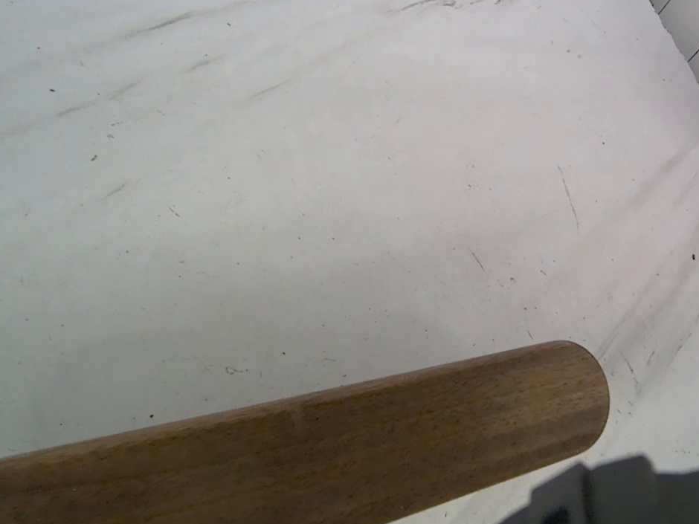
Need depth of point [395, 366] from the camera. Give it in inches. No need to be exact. 11 inches.
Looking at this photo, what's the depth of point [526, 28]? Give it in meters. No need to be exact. 0.46 meters.
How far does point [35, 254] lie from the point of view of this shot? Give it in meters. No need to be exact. 0.27 meters.
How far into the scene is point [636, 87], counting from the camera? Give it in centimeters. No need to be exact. 47 centimeters.
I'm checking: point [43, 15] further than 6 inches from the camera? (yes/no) Yes.
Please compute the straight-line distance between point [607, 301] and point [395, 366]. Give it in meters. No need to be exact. 0.18 meters.
